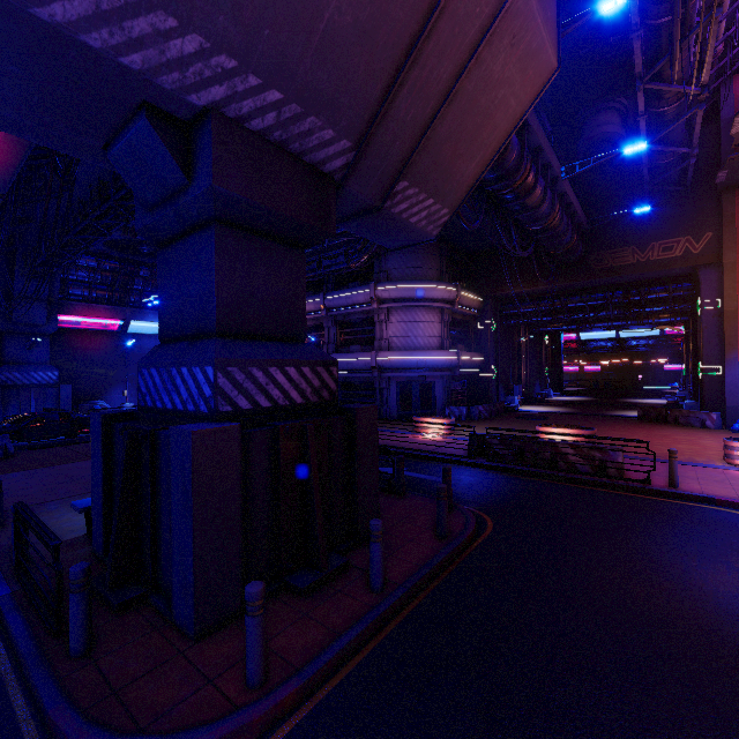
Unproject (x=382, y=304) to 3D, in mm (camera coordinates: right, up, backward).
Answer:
(901, 4428, -25078)

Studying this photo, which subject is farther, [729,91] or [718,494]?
[729,91]

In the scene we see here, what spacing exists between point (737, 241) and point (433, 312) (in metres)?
16.2

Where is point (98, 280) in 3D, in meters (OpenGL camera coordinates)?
(-19.52, 6.45, -26.64)

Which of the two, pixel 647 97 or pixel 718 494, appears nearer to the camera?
pixel 718 494

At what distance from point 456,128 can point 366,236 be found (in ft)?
11.7

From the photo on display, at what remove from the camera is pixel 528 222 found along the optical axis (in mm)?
18125

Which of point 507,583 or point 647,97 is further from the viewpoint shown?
point 647,97

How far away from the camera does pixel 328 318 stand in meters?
28.8

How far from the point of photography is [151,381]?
695 centimetres

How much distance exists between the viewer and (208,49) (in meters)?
5.08

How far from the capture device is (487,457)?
13617mm

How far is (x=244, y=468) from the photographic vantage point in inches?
217

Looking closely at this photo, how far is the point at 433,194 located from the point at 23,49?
314 inches

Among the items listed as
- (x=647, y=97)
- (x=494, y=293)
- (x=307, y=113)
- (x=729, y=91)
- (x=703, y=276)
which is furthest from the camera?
(x=494, y=293)

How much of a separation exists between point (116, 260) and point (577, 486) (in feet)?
108

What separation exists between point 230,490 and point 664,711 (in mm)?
5538

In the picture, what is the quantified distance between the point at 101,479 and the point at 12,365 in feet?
79.0

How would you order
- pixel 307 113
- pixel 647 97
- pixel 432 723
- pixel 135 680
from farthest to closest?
pixel 647 97 > pixel 307 113 > pixel 135 680 > pixel 432 723

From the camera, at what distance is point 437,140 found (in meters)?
8.55

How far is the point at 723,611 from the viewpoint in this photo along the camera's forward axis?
17.9 feet

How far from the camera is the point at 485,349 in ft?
97.1

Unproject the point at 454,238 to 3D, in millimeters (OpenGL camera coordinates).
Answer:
(6029, 9311, -26250)
